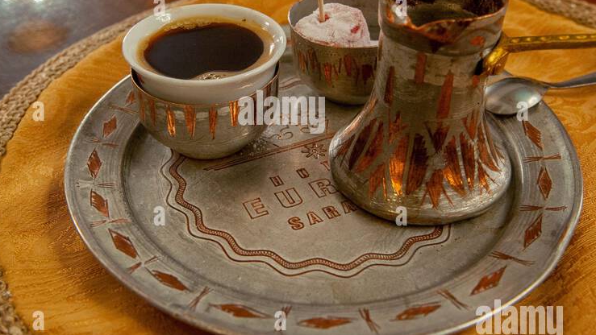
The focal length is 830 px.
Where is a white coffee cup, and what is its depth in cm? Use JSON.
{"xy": [207, 84], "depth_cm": 32.6}
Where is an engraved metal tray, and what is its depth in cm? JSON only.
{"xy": [308, 233], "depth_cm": 32.2}
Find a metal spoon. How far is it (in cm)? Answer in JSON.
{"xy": [535, 90], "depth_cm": 39.3}
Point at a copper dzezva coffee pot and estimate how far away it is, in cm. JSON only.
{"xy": [445, 97], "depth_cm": 30.9}
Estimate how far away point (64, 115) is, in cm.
40.0
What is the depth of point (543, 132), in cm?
37.0
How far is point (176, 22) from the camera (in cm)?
38.0
